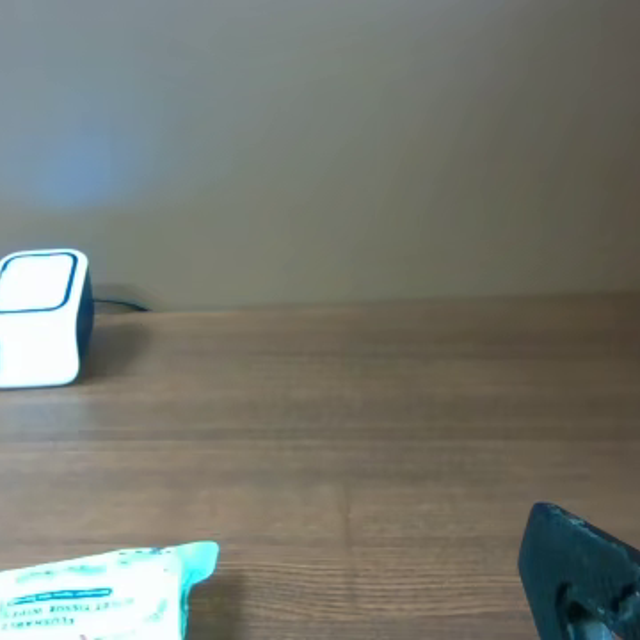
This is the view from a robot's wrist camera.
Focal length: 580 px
The gap between the jaw tips and the green packet is about 20 centimeters.
